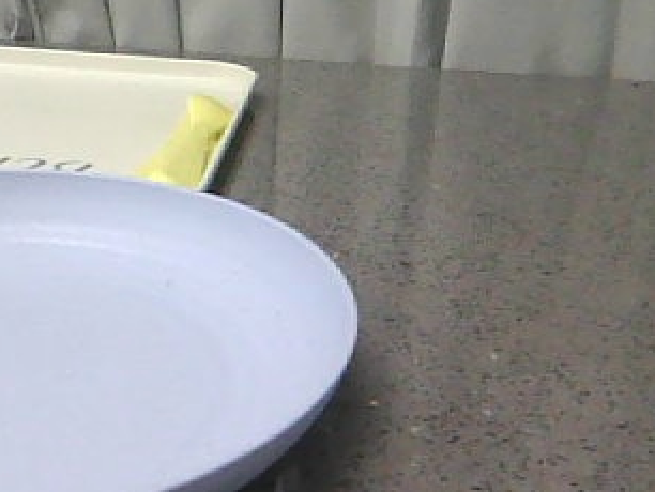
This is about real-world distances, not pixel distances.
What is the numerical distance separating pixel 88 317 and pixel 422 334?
113 millimetres

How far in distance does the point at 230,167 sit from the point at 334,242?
0.11 meters

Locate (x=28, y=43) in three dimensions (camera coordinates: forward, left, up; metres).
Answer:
(0.763, 0.217, 0.147)

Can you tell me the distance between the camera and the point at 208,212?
0.38 metres

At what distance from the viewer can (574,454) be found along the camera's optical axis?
296 millimetres

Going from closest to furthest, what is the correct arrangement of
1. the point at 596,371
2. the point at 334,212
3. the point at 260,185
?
the point at 596,371 → the point at 334,212 → the point at 260,185

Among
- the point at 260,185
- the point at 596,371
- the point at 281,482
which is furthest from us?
the point at 260,185

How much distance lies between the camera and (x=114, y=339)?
0.34 meters

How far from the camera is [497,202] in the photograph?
49.2cm

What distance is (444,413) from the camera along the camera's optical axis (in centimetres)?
31.2

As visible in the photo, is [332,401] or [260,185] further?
[260,185]

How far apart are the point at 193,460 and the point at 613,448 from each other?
11.9 centimetres

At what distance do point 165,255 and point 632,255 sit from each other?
0.19m

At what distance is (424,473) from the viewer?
11.12 inches

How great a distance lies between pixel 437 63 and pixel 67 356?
0.48 metres

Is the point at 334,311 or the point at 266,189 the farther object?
the point at 266,189

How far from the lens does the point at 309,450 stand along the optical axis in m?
0.29

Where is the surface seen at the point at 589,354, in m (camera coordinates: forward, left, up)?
(0.355, -0.086, -0.036)

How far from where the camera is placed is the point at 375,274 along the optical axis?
0.41m

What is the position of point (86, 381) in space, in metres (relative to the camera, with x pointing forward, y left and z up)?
(0.310, 0.072, -0.041)

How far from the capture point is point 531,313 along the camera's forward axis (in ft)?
1.25

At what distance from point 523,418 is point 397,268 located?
0.11 m

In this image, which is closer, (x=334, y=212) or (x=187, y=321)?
(x=187, y=321)
